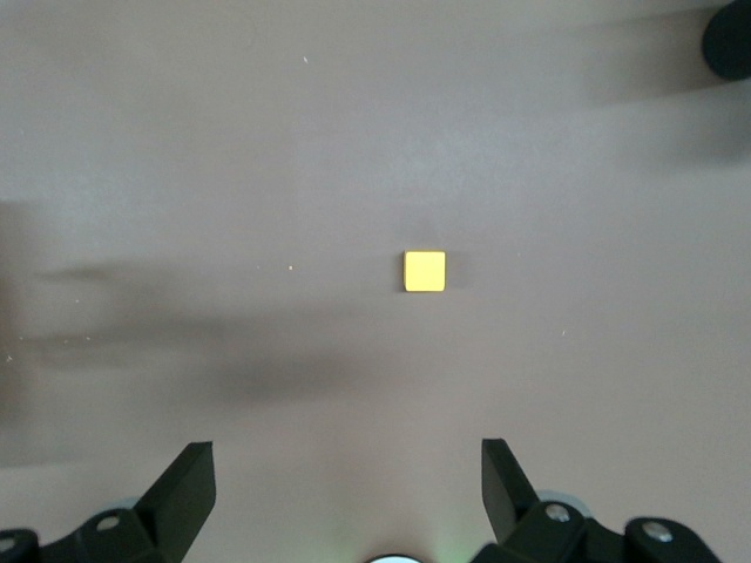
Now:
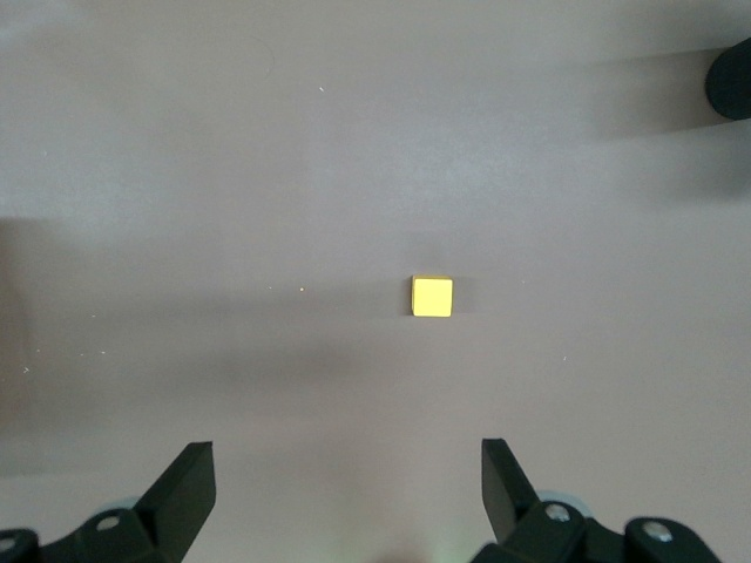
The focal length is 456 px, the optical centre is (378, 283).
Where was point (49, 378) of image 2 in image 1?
[34, 366]
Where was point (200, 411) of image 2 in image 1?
[189, 396]
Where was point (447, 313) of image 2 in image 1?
[441, 288]
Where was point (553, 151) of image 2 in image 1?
[546, 119]
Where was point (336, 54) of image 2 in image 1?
[319, 23]
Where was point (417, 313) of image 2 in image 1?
[409, 289]
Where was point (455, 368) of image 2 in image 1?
[451, 346]
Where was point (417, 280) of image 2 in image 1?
[409, 255]
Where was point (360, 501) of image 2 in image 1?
[357, 486]
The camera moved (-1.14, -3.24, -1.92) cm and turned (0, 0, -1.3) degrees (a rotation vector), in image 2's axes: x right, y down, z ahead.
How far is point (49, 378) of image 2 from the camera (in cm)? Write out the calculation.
In image 1: (34, 366)
Lens distortion: small
With the camera's turn undone = (34, 366) rotated by (0, 0, 1.3) degrees = (32, 358)
Parallax in y = 358 − 378 = -20 px
Pixels from centre = 358 − 283 = 75 px
Depth = (focal length × move down − pixels from centre × move ahead) ÷ parallax = (456 × (-3.24) − 75 × (-1.92)) ÷ (-20) = (-1477.44 − (-144)) ÷ (-20) = -1333.44 ÷ (-20) = 66.7 cm
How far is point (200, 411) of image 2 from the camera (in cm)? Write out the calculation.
In image 1: (189, 396)
Lens distortion: small
With the camera's turn undone = (189, 396) rotated by (0, 0, 1.3) degrees = (186, 392)
Parallax in y = 392 − 411 = -19 px
Pixels from centre = 392 − 283 = 109 px
Depth = (focal length × move down − pixels from centre × move ahead) ÷ parallax = (456 × (-3.24) − 109 × (-1.92)) ÷ (-19) = (-1477.44 − (-209.28)) ÷ (-19) = -1268.16 ÷ (-19) = 66.7 cm
